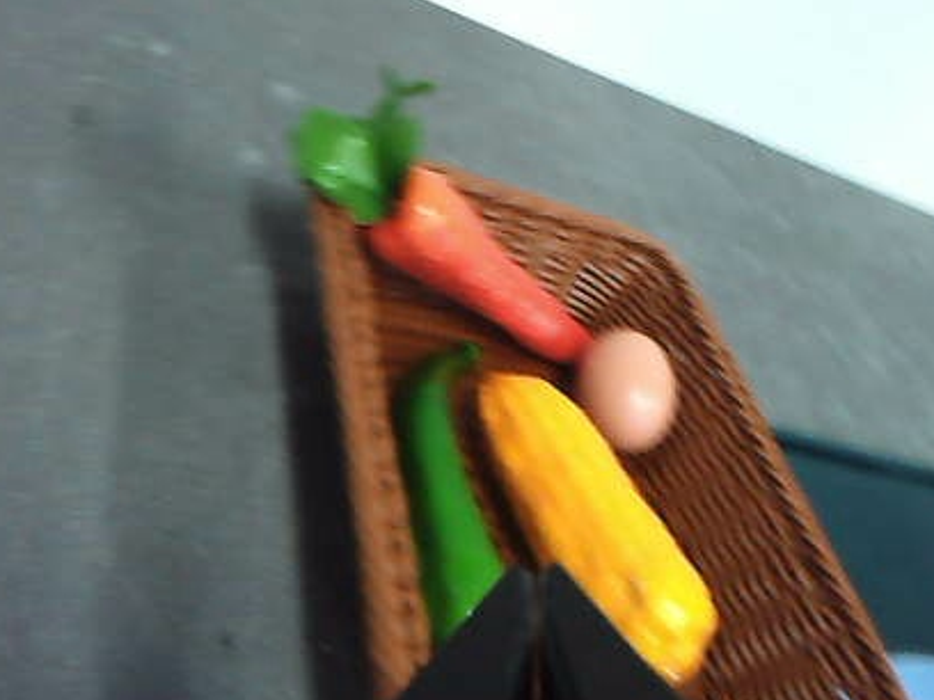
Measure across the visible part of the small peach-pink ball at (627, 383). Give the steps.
Physical span: about 5.3 cm
Edges: (594, 341), (667, 435)
Span in pixels = sqrt((667 - 594)^2 + (435 - 341)^2) = 119 px
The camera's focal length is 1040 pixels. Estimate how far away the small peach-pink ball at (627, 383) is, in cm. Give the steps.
Depth = focal length * physical span / span in pixels = 1040 * 5.3 / 119 = 46.3 cm
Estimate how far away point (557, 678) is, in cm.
9.9
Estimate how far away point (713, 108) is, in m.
0.881
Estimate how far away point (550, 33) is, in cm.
80.7
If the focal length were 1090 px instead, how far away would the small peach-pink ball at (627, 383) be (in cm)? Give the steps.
Depth = focal length * physical span / span in pixels = 1090 * 5.3 / 119 = 48.5 cm
